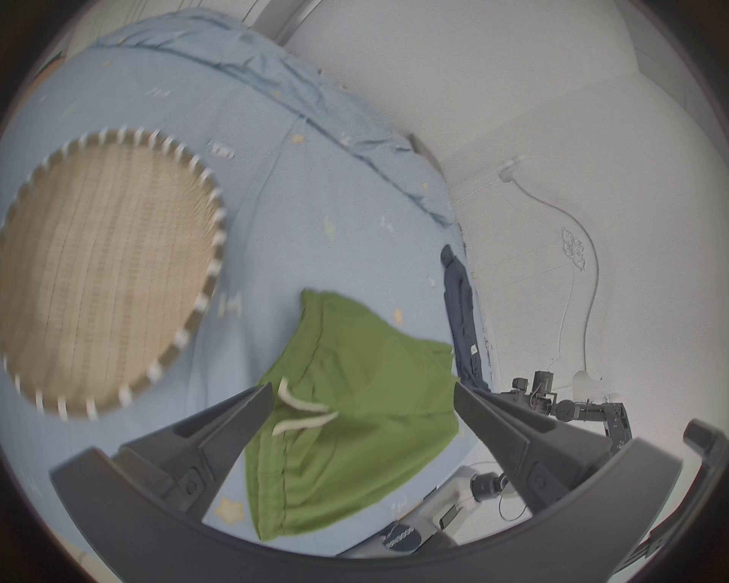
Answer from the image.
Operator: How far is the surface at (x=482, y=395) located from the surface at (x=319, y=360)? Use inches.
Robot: 6.8
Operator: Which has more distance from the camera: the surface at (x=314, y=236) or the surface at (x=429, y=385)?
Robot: surface at (x=429, y=385)
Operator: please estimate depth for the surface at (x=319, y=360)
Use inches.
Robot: 8.3
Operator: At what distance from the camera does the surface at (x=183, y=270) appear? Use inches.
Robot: 5.9
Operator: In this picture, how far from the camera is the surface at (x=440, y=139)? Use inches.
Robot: 51.8
